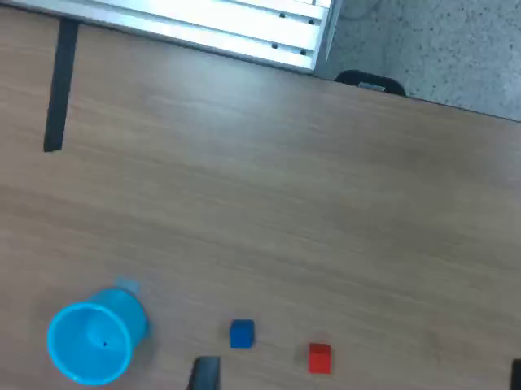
Give me the width of the red cube at (319, 351), please. No need to be exact. Reply in plain English.
The true width of the red cube at (319, 351) is 27 mm.
